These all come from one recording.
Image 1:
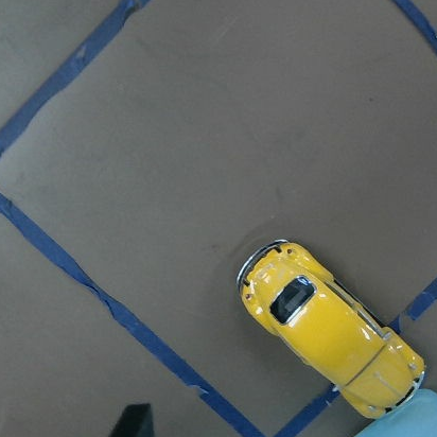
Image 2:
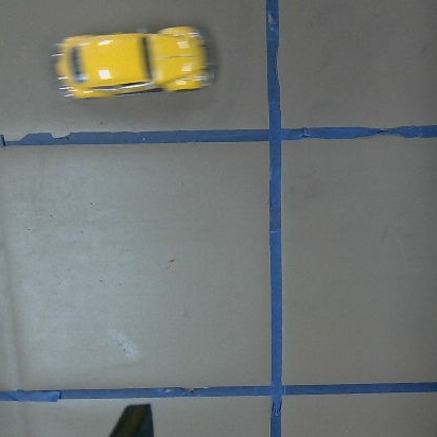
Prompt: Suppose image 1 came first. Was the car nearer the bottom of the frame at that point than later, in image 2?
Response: yes

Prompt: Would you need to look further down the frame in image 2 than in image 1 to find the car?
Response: no

